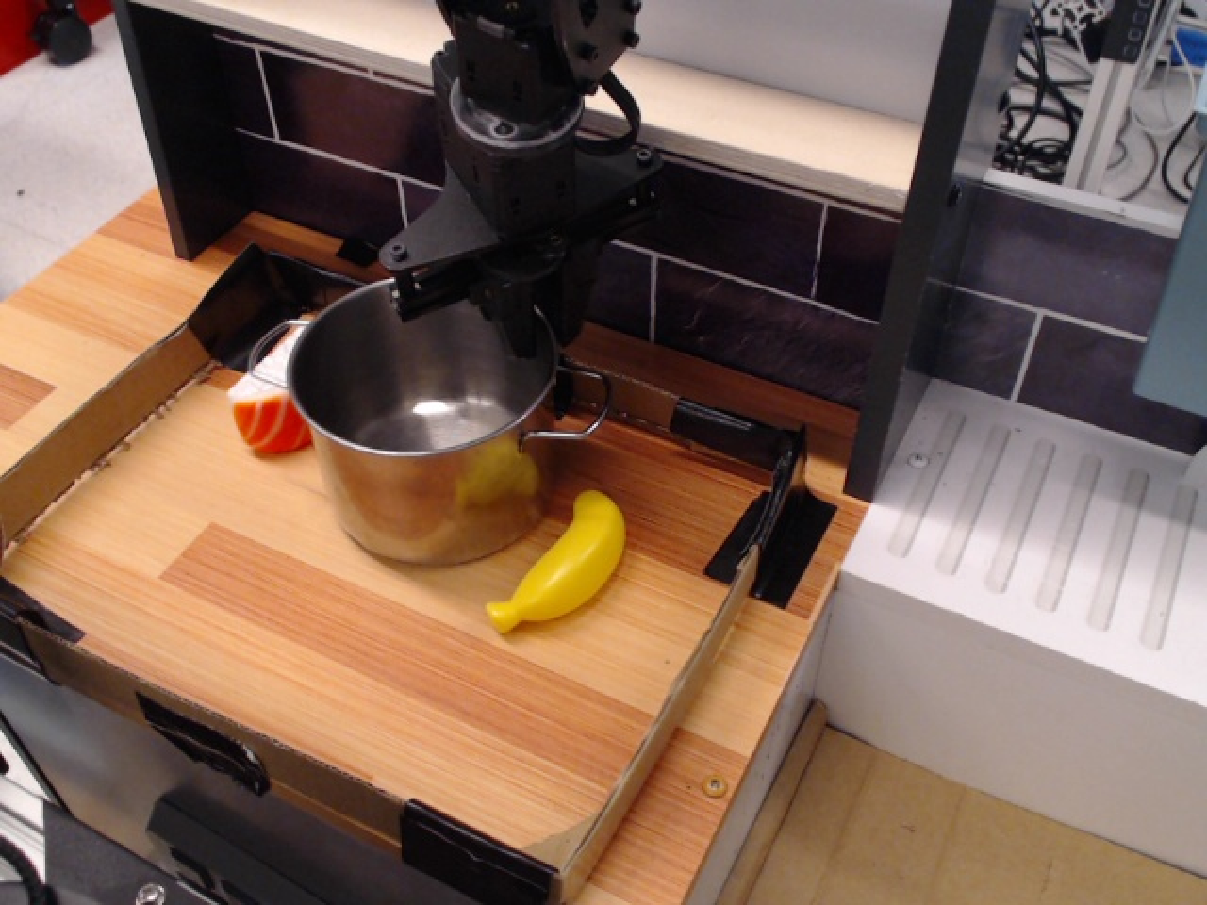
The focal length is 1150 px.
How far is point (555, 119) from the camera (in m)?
0.339
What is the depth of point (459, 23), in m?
0.315
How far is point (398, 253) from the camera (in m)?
0.370
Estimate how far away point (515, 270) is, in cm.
39.8
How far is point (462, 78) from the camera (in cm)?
33.2
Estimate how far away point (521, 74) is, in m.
0.318
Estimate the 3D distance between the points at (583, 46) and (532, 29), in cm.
1.5
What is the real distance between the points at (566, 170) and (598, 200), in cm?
2.5
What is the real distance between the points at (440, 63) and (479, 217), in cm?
5.0
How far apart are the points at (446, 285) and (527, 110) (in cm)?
7.8
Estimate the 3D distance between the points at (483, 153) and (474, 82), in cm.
2.3
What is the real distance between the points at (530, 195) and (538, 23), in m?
0.062
